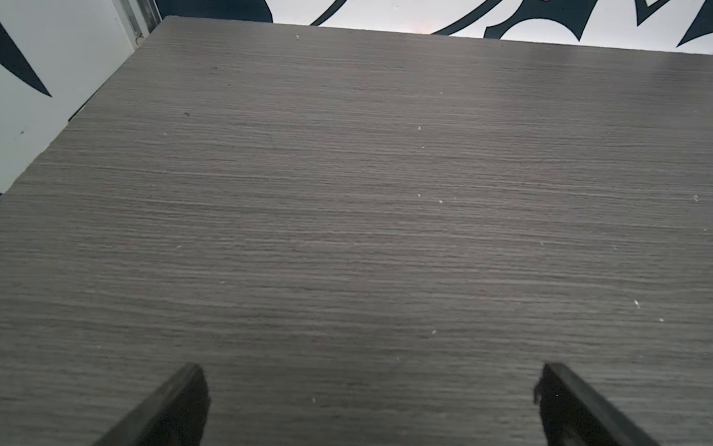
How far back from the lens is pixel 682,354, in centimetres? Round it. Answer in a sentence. Seen from the camera, pixel 682,354 lies at a depth of 18 centimetres.
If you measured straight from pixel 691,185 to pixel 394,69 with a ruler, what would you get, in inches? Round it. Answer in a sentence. The Euclidean distance from pixel 691,185 to pixel 394,69 measures 10 inches.
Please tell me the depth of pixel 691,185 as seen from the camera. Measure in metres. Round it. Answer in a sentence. The camera sees pixel 691,185 at a depth of 0.24 metres.
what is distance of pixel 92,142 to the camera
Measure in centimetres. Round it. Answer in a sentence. The camera is separated from pixel 92,142 by 26 centimetres.
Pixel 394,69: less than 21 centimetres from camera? no
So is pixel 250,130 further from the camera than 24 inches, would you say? no
